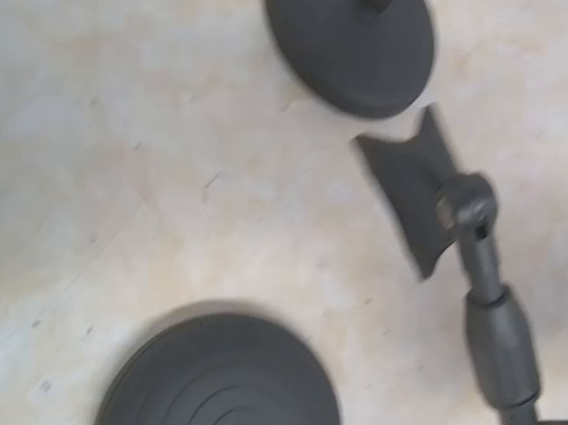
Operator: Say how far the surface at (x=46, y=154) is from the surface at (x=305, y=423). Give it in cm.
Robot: 16.7 centimeters
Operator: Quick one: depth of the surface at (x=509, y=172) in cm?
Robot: 36.7 centimeters
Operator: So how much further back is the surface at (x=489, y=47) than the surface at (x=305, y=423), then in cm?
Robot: 12.5 centimeters
